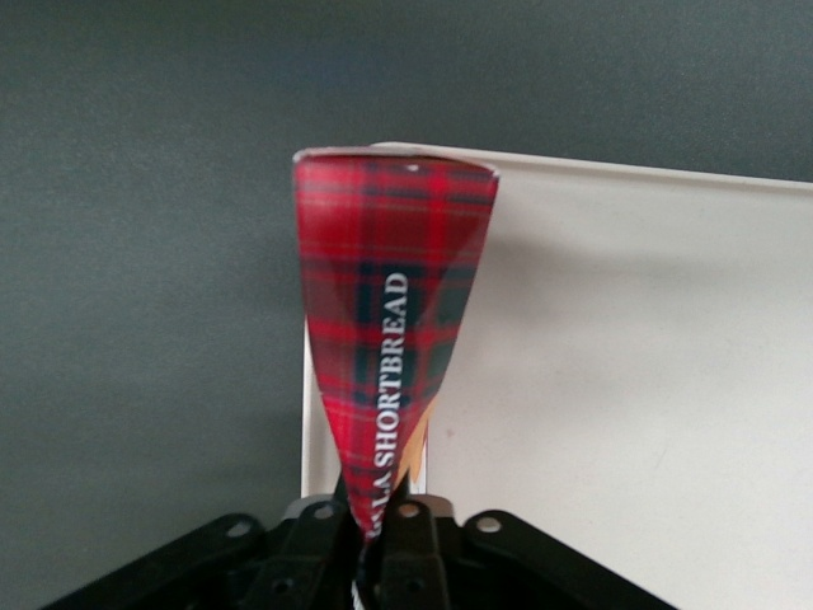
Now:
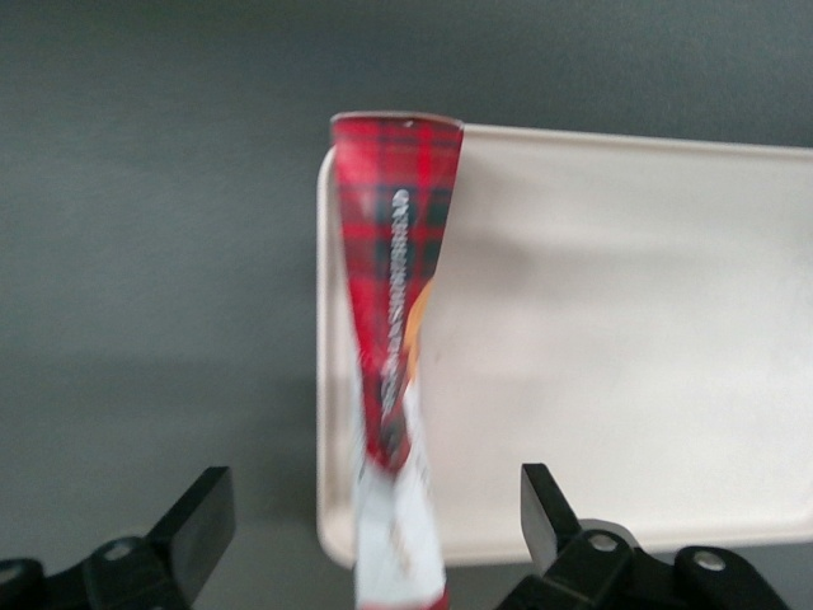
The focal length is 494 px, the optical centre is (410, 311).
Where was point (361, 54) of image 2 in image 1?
[363, 59]
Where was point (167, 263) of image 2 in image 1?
[106, 318]
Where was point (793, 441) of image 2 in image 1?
out of view
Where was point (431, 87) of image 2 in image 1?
[450, 103]
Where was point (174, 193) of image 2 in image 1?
[118, 229]
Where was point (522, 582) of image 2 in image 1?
on the gripper
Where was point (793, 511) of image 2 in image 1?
out of view
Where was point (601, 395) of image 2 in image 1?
[643, 479]
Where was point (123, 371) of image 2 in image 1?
[47, 454]
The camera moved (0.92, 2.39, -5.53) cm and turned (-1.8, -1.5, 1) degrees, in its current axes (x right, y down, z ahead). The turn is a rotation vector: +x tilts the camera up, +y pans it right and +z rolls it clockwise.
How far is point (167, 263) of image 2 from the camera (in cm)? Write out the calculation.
Same point in image 1: (106, 318)
Lens distortion: small
Corrected for the turn = (106, 318) rotated by (1.8, 1.5, -1) degrees = (124, 308)
Shift in y = 308 - 263 = 45 px
Pixels from centre = 308 - 311 = -3 px
Depth = (focal length × move down - pixels from centre × move ahead) / shift = (494 × 2.39 - (-3) × (-5.53)) / 45 = (1180.66 - 16.59) / 45 = 1164.07 / 45 = 25.9 cm
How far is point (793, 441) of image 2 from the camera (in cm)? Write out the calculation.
Same point in image 1: out of view, so can't triangulate
Depth by eye ≈ 33.9 cm
